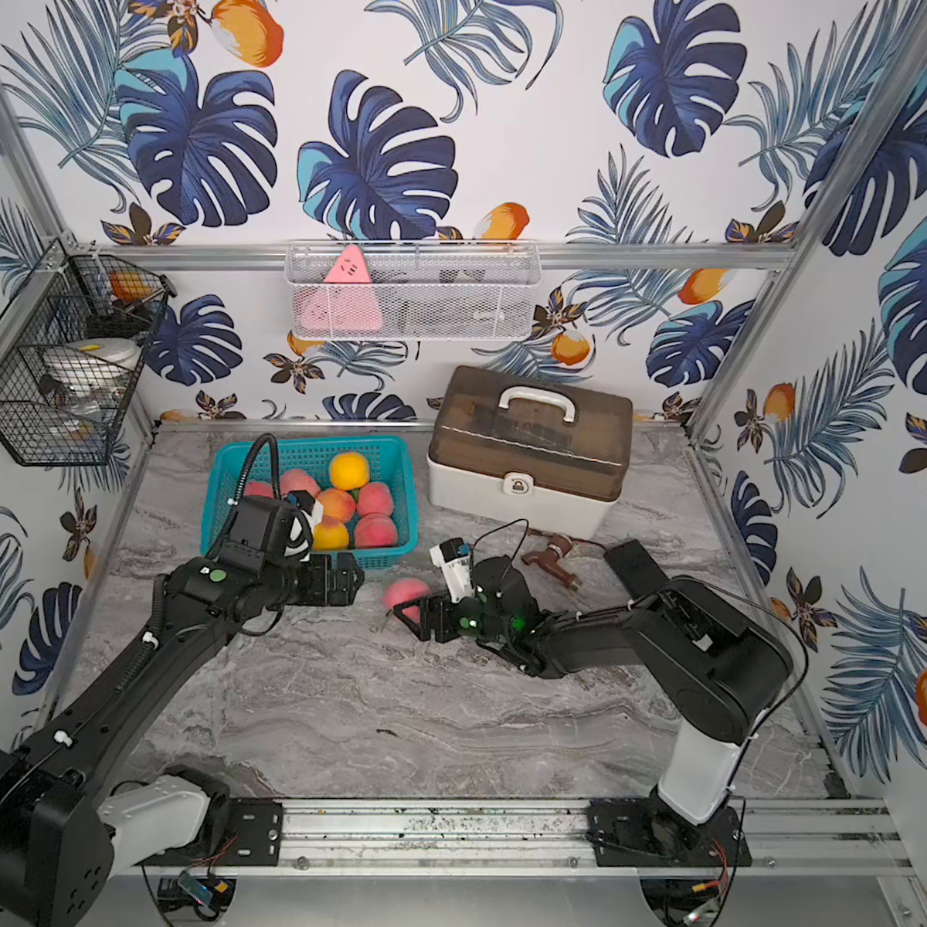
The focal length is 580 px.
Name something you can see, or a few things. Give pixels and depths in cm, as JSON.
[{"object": "aluminium base rail", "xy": [247, 837], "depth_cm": 74.7}, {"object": "white bowl in wire basket", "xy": [99, 368], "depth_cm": 81.4}, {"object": "brown white storage box", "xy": [546, 453], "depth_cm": 91.3}, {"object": "pink triangle object", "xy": [352, 306], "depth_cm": 89.0}]
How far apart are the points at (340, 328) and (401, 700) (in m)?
0.588
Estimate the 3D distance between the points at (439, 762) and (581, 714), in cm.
22.8
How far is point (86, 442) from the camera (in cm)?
76.7
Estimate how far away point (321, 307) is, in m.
0.894
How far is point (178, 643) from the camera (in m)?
0.510
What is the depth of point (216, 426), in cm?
128.5
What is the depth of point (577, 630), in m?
0.644
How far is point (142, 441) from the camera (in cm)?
126.5
